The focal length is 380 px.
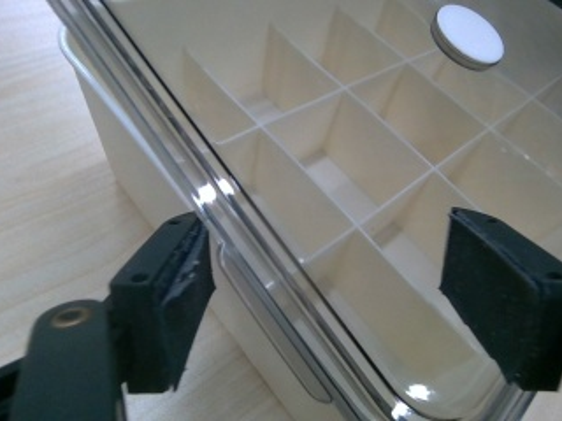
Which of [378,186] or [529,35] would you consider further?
[529,35]

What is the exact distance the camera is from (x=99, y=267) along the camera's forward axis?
17.5 cm

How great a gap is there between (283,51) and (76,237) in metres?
0.15

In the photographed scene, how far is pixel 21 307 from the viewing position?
0.523ft

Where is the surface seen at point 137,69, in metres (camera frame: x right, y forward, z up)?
(-0.039, 0.104, 0.038)

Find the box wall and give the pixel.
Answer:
[125, 165]

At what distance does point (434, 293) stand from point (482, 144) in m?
0.09

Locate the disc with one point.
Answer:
(468, 34)

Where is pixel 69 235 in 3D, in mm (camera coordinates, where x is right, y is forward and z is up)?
(-99, 180, -12)

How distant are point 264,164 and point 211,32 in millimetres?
77

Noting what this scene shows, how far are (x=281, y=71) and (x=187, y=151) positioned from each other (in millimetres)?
154

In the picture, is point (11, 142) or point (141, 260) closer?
point (141, 260)

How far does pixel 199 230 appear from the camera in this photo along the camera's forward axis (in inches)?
3.56

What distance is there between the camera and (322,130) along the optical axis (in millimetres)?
215

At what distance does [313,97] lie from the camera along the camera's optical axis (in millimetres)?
220

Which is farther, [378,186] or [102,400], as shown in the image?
[378,186]

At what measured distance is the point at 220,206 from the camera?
8.9 centimetres

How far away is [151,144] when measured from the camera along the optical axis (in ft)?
0.33

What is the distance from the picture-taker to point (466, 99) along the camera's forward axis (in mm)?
265
